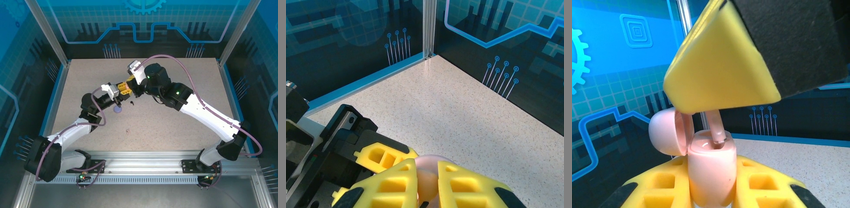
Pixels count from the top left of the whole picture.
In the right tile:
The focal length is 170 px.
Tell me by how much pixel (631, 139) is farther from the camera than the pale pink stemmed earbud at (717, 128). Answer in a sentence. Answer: Depth difference is 51.8 centimetres.
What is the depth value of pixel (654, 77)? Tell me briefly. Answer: Close to 68.1 centimetres.
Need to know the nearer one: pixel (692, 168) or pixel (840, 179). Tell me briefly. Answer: Pixel (692, 168), I think.
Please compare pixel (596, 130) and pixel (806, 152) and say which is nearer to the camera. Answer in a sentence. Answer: Pixel (596, 130) is in front.
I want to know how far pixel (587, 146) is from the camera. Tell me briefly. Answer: 47.5 centimetres, roughly.
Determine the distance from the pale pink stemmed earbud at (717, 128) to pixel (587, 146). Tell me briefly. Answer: Looks like 54.8 centimetres.
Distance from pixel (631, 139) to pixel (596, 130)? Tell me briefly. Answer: ~12.0 centimetres
